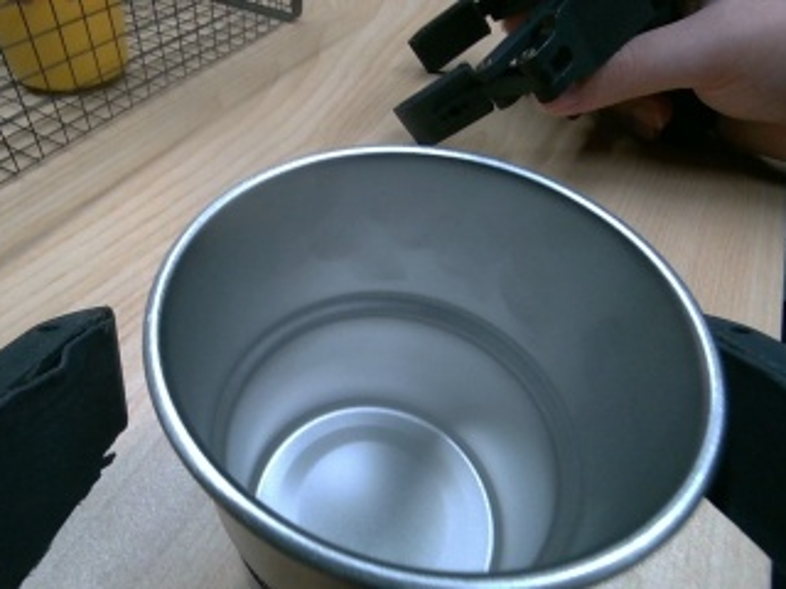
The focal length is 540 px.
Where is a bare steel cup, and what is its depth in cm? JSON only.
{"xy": [435, 384], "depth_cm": 13.6}
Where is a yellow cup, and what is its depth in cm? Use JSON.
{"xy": [60, 35], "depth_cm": 23.8}
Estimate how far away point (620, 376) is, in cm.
9.1
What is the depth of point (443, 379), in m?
0.13
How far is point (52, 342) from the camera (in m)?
0.07
